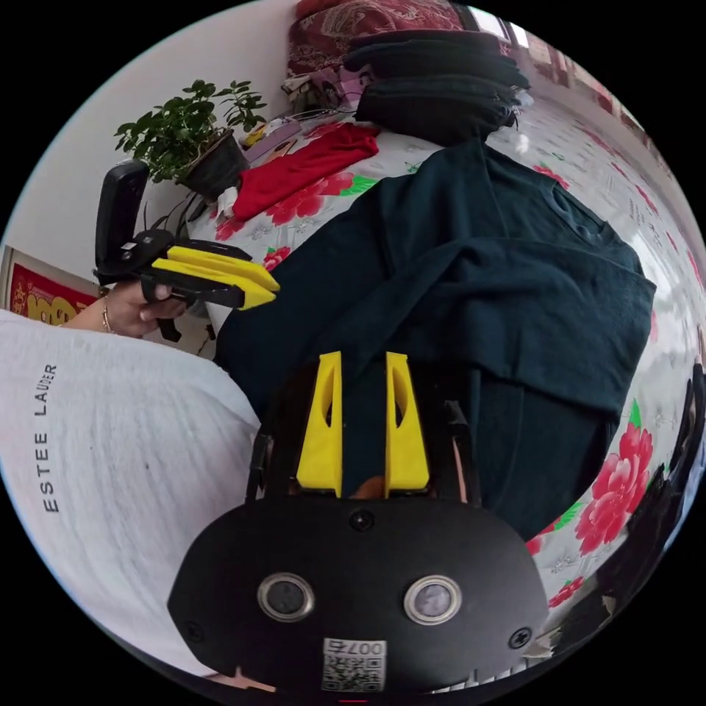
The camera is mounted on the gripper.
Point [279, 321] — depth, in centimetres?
Around 33.0 cm.
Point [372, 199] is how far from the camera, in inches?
It's roughly 12.2 in from the lens.
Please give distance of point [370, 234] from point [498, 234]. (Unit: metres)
About 0.213 m, straight-line.
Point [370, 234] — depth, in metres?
It's roughly 0.308 m from the lens.
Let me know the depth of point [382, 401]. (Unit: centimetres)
It's about 26.3 cm away.
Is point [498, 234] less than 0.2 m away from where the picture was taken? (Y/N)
N
